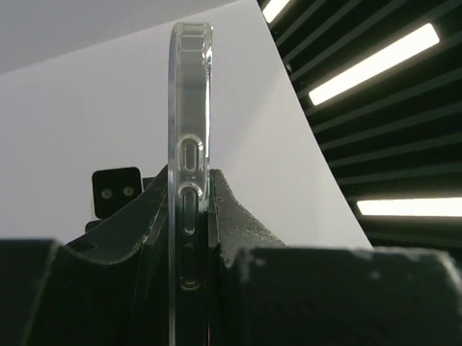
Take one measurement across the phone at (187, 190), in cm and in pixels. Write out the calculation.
Real size ≈ 1.0 cm
Endpoints: (168, 190), (208, 190)
Apparent size = 208 - 168 = 40 px
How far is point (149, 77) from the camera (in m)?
0.888
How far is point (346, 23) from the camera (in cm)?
237.6
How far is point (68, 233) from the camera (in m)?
0.766
